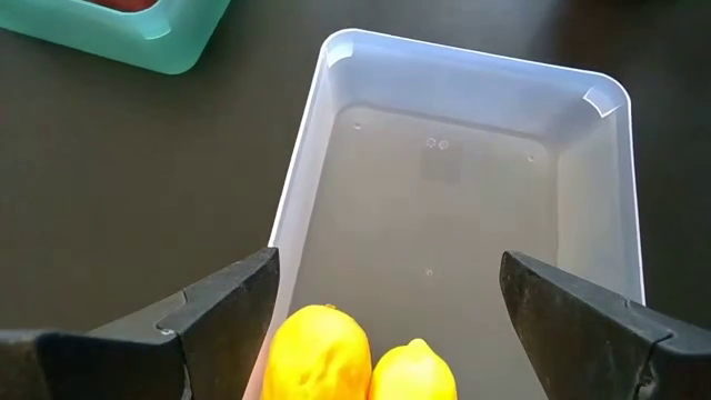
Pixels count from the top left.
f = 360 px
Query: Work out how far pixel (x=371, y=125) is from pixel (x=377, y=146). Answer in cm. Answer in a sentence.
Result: My estimate is 1.8 centimetres.
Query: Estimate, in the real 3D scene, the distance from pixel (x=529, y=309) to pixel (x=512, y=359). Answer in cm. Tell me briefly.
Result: Estimated: 15.4 centimetres.
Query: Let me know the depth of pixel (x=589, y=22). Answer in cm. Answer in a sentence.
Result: The camera is 31.2 centimetres from pixel (x=589, y=22).
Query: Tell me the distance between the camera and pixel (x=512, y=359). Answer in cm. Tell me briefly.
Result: Around 21.9 centimetres.
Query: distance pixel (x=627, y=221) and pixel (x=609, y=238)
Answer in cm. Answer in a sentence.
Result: They're about 1.5 centimetres apart.
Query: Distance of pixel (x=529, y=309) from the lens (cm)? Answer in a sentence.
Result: The camera is 9.1 centimetres from pixel (x=529, y=309).
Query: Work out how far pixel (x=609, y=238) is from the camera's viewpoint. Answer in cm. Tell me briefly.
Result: Depth: 20.2 centimetres.
